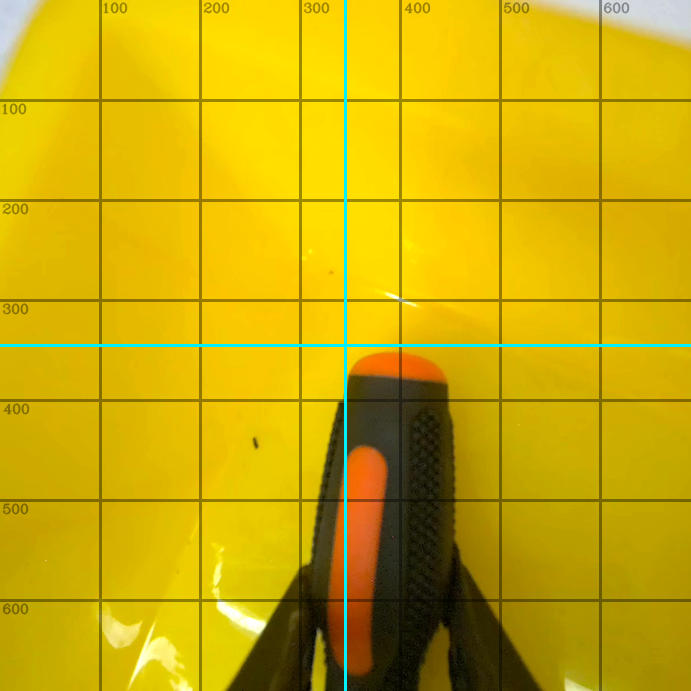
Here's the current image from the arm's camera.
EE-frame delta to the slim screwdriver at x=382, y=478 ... Right 1 mm, up 35 mm, back 5 mm.
